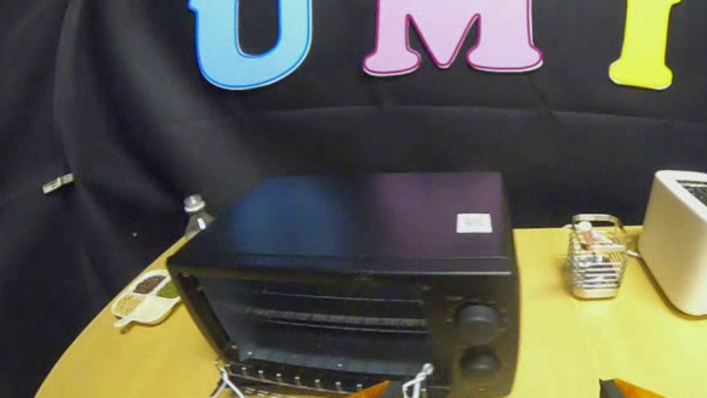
In terms of distance from the camera, does the black toaster oven at (357, 279) exceed the shaker at (197, 215)?

No

Depth estimate for the point at (585, 396), please. Round it.

30 centimetres

Estimate the true distance between the shaker at (197, 215) and the black toaster oven at (357, 279). Round it.

35 centimetres

How far back from the lens is the point at (280, 148)? Round it.

89 centimetres

